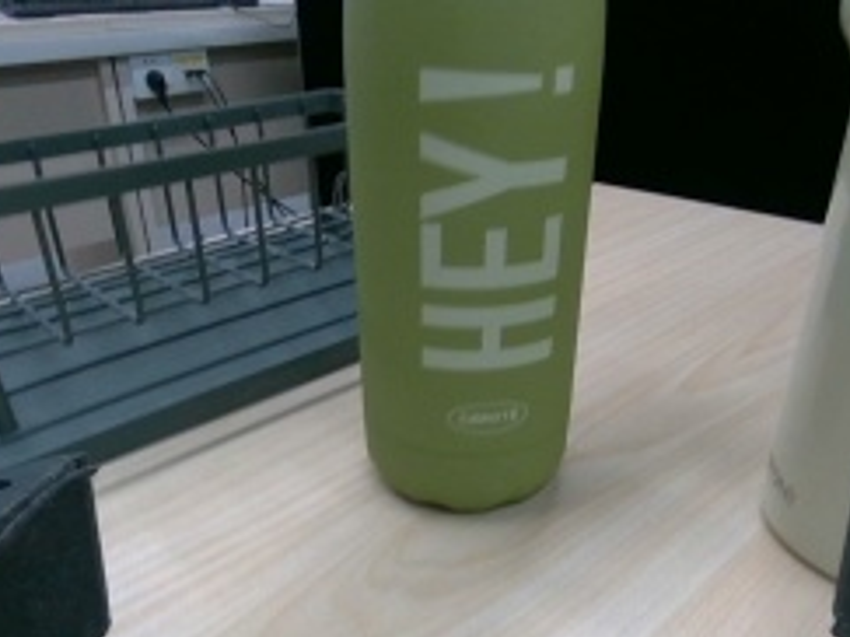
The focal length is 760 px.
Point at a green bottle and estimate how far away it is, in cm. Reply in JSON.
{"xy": [473, 71], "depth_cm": 17.9}
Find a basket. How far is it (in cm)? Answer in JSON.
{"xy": [106, 292], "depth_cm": 33.7}
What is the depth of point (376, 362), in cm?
23.4
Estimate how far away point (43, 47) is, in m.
1.390
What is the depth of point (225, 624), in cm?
21.1
